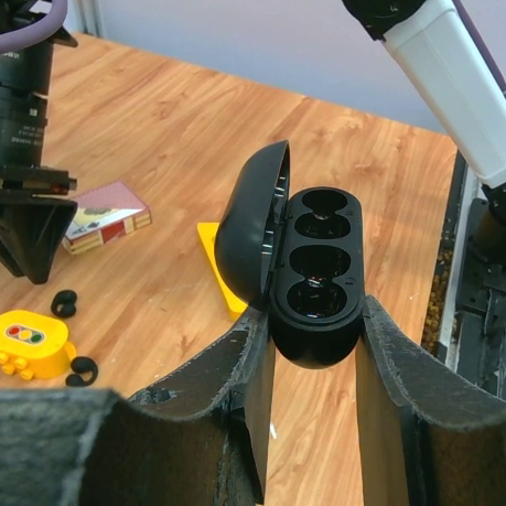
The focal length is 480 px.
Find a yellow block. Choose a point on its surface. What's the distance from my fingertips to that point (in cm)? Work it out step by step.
Where the fingertips would meet: pixel (317, 302), depth ~ 14.9 cm
Yellow block: pixel (29, 343), depth ~ 36.9 cm
Forward = object depth - fingertip depth = 36.9 - 14.9 = 22.0 cm
Right of the fingertips ~ -22.7 cm
Down from the fingertips ~ 5.9 cm
Distance = sqrt(forward**2 + right**2 + down**2) = sqrt(22.0**2 + (-22.7)**2 + 5.9**2) = 32.2 cm
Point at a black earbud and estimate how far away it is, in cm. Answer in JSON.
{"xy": [84, 365], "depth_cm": 38.6}
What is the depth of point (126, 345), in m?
0.415
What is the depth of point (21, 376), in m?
0.375
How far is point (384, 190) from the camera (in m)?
0.635
